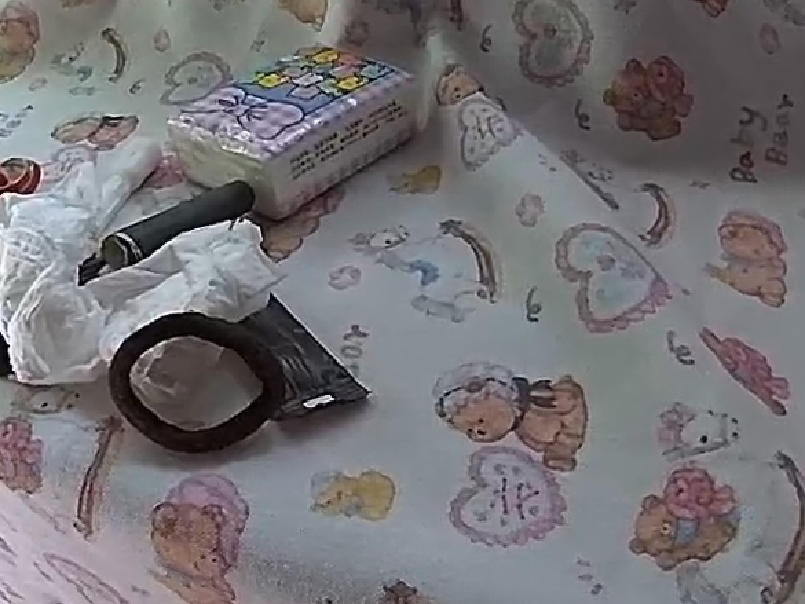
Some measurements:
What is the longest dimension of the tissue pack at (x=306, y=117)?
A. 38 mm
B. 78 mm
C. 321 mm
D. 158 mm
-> B
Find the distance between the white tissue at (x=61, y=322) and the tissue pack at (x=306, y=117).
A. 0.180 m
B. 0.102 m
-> B
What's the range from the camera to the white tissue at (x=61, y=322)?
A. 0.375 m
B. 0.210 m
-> B
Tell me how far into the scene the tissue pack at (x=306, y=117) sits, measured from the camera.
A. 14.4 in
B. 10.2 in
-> B
